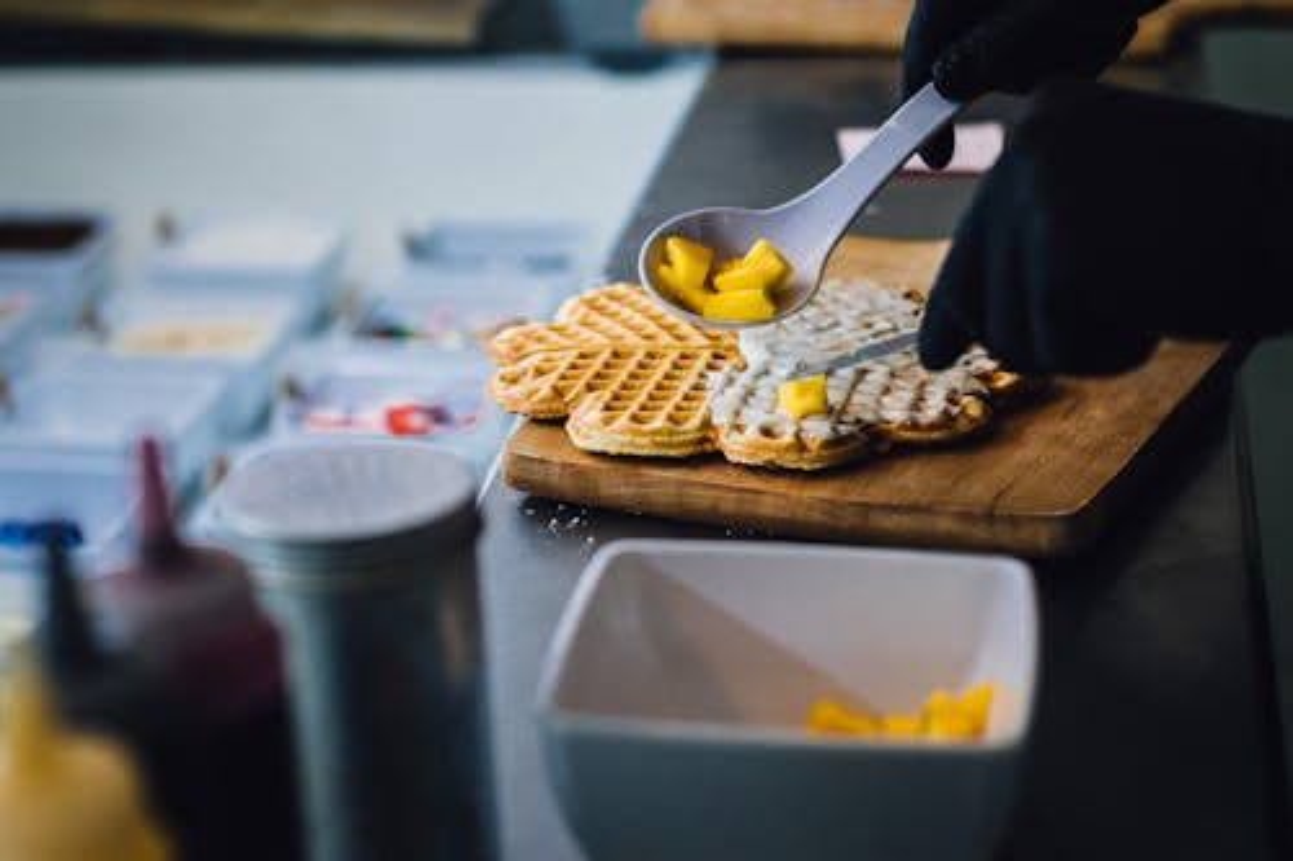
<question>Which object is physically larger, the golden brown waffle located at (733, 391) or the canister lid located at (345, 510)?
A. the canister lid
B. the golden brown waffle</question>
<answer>B</answer>
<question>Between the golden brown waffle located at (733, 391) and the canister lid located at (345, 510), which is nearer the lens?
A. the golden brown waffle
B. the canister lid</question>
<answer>B</answer>
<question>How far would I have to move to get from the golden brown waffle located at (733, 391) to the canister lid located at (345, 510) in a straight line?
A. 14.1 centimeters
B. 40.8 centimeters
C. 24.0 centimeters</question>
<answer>B</answer>
